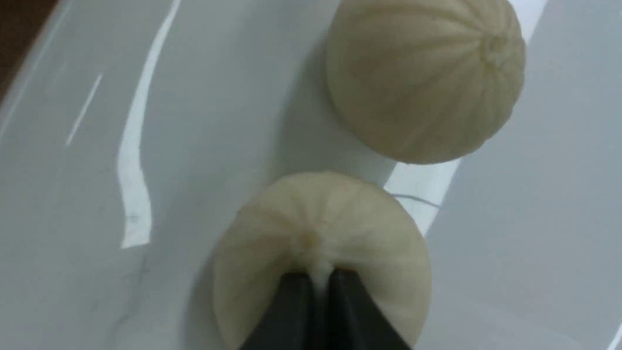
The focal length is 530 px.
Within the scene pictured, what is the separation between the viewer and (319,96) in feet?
0.462

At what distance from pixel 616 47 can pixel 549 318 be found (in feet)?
0.312

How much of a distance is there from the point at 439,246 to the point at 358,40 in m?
0.071

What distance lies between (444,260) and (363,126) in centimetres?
5.8

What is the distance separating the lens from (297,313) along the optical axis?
0.308 feet

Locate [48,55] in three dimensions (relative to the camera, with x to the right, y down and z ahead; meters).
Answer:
(-0.057, -0.026, 0.113)

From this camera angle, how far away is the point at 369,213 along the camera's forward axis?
0.121m

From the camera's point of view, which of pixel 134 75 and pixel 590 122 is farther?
pixel 590 122

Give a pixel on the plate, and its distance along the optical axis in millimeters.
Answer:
(92, 162), 118 millimeters

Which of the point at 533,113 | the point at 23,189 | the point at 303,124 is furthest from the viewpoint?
the point at 533,113

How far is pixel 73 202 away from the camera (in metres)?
0.117

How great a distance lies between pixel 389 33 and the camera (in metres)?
0.117

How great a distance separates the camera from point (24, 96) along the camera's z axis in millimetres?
111

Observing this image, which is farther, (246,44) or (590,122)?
(590,122)

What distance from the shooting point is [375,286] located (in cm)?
11.6

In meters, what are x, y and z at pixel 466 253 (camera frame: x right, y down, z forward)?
(0.048, 0.024, 0.165)

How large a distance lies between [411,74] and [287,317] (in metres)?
0.059

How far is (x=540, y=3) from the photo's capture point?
0.170 metres
